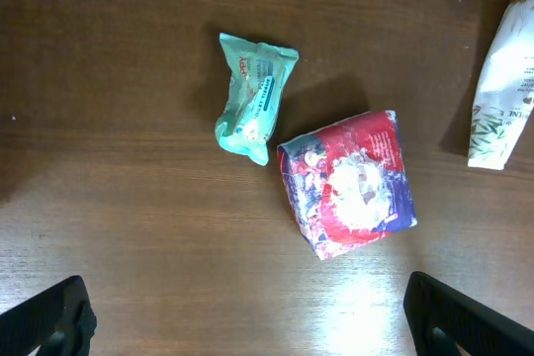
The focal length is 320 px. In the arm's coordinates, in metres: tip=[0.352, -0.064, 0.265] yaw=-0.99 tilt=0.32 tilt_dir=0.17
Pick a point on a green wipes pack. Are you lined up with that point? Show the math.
Green wipes pack: pixel (260, 62)
Where the gripper would land: (215, 169)
Offset right in the image ~ 0.041 m
Offset up in the image ~ 0.110 m
Image right, in the arm's axes = (cos(yaw), sin(yaw)) = (cos(-0.99), sin(-0.99)) = (0.549, -0.836)
Image up, in the arm's axes = (-sin(yaw), cos(yaw)) = (0.836, 0.549)
Move = offset right * image right + offset up * image up = 0.041 * (0.549, -0.836) + 0.110 * (0.836, 0.549) = (0.114, 0.026) m
Goal = tip + move = (0.352, -0.064) + (0.114, 0.026) = (0.466, -0.038) m
Length of the move = sqrt(0.114**2 + 0.026**2) = 0.117 m
Lined up (within 0.02 m)? 0.117 >= 0.02, so no
